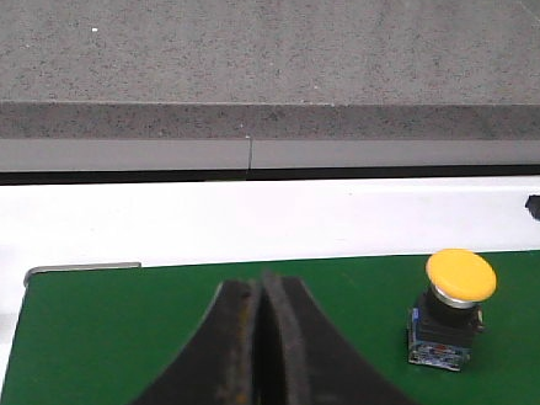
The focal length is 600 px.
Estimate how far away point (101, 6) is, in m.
0.716
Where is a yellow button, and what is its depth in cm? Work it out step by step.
Pixel: (459, 273)
Endpoints: (428, 275), (495, 275)
Apparent size = 495 − 428 = 67 px
Real size ≈ 3.8 cm
Depth = focal length × real size ÷ apparent size = 600 × 3.8 ÷ 67 = 34.0 cm
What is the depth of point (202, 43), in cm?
65.7
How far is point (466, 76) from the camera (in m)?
0.633
